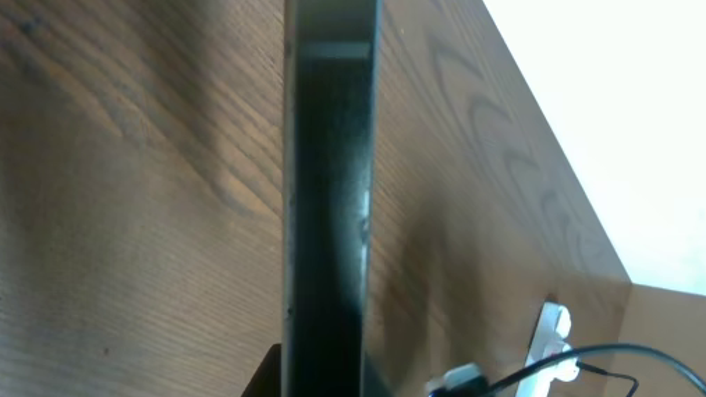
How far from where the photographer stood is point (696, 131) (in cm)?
58.0

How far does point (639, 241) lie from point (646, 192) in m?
0.195

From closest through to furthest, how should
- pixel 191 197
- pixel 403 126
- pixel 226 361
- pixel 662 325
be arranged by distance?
pixel 191 197
pixel 226 361
pixel 403 126
pixel 662 325

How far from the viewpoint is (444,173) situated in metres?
0.495

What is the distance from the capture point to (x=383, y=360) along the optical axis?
44.9 cm

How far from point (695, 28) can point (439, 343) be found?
0.402 meters

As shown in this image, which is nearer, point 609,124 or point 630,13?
point 630,13

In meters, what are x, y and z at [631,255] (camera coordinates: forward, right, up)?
(0.948, 0.561, -0.116)

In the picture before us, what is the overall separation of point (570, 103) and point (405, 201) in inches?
12.45

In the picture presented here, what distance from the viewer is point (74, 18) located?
235mm

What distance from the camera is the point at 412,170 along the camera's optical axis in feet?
1.492

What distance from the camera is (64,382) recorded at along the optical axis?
0.803ft

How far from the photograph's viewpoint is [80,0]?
236mm

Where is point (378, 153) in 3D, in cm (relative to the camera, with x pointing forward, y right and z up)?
(41.7, 2.2, 4.0)

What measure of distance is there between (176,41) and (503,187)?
44.5 centimetres

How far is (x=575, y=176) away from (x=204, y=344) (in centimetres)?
66.7

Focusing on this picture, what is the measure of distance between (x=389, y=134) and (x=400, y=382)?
257 millimetres

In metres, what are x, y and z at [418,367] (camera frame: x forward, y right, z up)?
(0.493, 0.070, -0.183)

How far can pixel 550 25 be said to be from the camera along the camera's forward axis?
515 mm

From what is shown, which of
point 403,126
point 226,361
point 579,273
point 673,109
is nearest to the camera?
point 226,361

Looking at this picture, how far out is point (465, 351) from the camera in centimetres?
56.2

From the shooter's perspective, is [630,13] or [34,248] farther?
[630,13]
